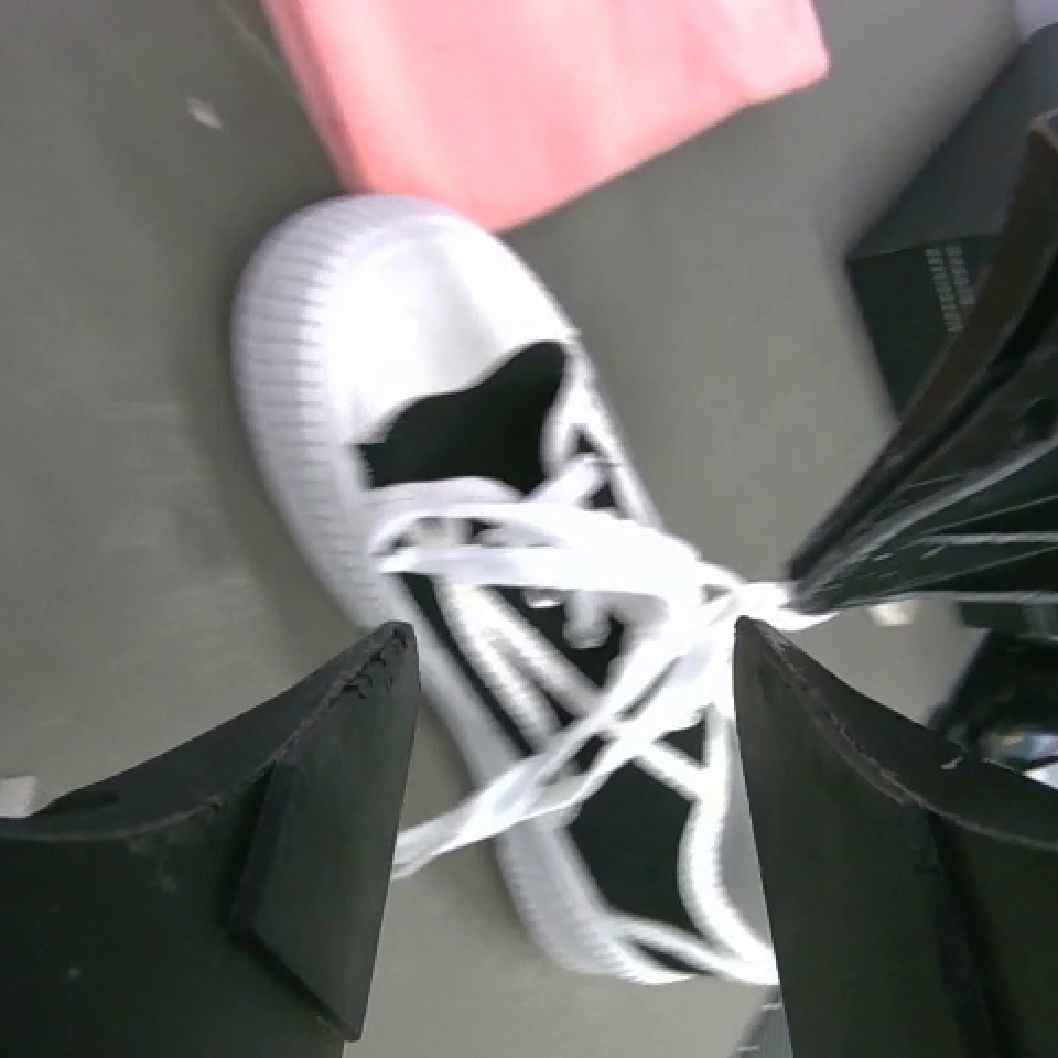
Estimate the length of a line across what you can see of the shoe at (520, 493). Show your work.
Physical span ≈ 22.2 cm
Edge pixels: (424, 203), (682, 977)
Span in the image = sqrt((682 - 424)^2 + (977 - 203)^2) = 816 px
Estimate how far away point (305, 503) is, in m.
0.199
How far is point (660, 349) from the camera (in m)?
0.320
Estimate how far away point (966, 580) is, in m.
0.209
